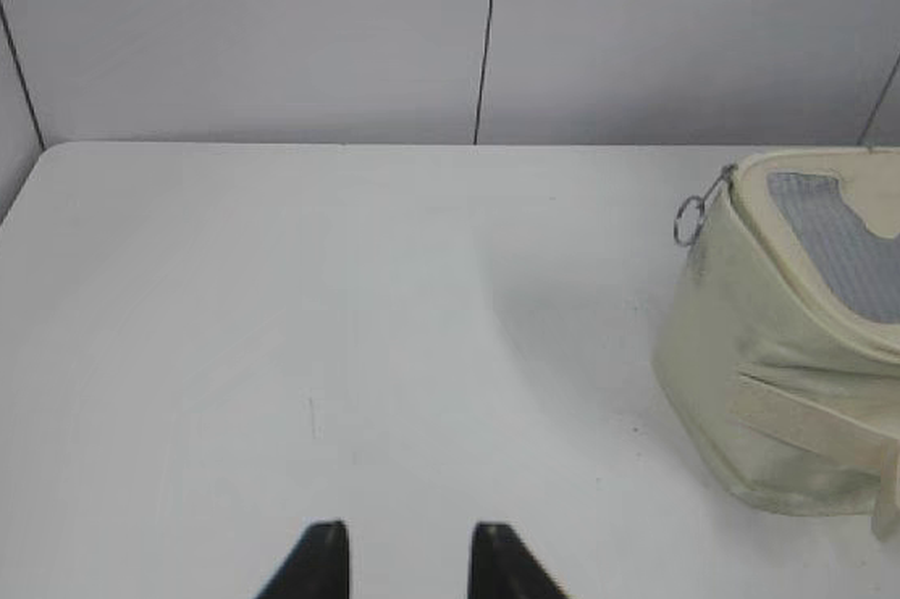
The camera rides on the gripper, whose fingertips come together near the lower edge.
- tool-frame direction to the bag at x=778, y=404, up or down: Down
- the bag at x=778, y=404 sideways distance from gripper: Right 184 mm
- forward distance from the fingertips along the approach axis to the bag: 257 mm
